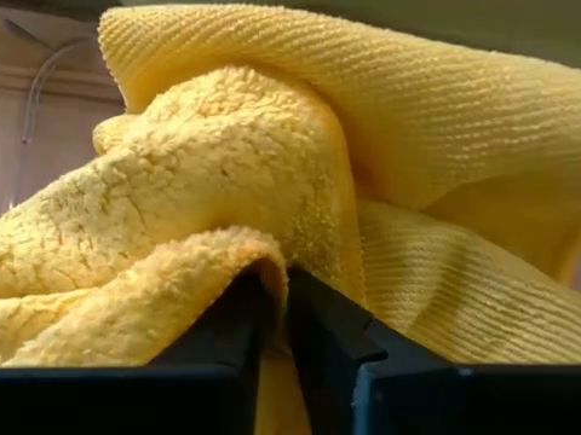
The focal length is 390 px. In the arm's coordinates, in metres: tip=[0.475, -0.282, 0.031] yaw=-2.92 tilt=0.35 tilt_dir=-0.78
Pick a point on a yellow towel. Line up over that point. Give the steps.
Yellow towel: pixel (258, 261)
Going straight down, the gripper lands at: (280, 285)
Offset right in the image ≈ -0.003 m
Offset up in the image ≈ 0.010 m
Image right, in the arm's axes = (cos(yaw), sin(yaw)) = (cos(-2.92), sin(-2.92)) = (-0.976, -0.220)
Image up, in the arm's axes = (-sin(yaw), cos(yaw)) = (0.220, -0.976)
Move = offset right * image right + offset up * image up = -0.003 * (-0.976, -0.220) + 0.010 * (0.220, -0.976) = (0.005, -0.009) m
Goal = tip + move = (0.475, -0.282) + (0.005, -0.009) = (0.480, -0.291) m
Distance to move = sqrt(0.005^2 + (-0.009)^2) = 0.010 m
Lined up before the move (within 0.02 m)? 0.010 < 0.02, so yes
